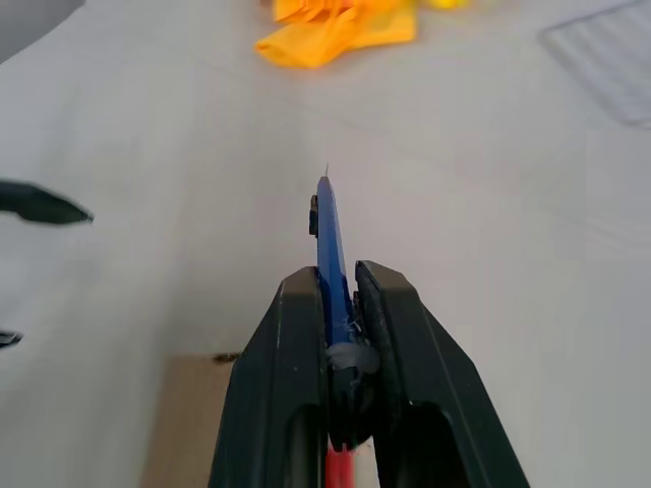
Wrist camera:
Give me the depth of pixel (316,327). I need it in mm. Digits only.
67
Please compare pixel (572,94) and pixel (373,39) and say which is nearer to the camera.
pixel (572,94)
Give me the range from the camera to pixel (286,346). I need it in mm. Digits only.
64
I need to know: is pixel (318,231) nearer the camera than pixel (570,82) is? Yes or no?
Yes
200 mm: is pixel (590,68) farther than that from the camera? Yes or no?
Yes
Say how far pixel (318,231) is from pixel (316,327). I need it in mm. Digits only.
39
